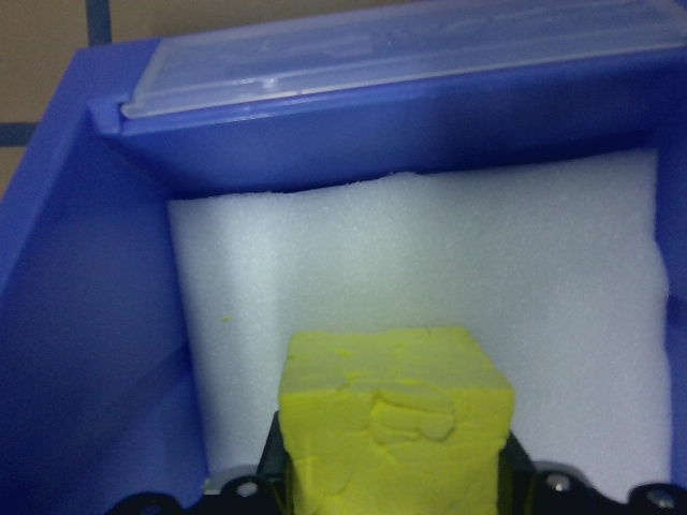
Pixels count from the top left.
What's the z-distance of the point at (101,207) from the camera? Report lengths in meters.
0.140
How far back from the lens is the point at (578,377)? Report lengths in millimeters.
179
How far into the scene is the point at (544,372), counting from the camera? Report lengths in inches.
7.1
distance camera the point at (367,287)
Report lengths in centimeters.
17.9
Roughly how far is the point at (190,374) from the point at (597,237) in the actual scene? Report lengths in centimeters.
15.3
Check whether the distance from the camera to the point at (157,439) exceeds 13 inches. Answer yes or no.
No.
